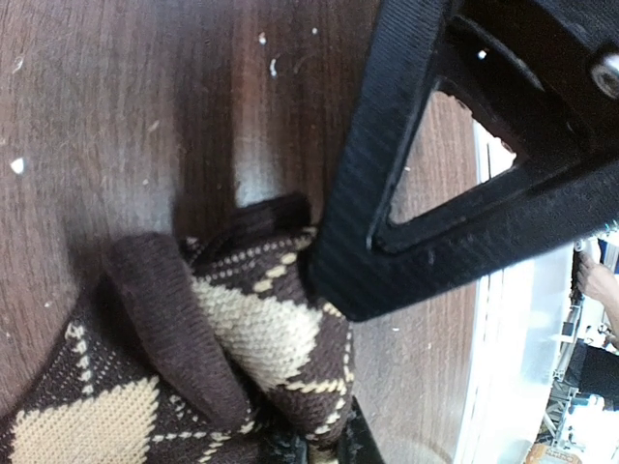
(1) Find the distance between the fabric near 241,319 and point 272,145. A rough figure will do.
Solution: approximately 0.05 m
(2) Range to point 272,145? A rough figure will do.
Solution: approximately 0.08 m
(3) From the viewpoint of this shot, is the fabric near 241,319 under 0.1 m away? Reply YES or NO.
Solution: YES
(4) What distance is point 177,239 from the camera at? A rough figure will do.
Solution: approximately 0.07 m
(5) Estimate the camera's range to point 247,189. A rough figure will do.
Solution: approximately 0.08 m
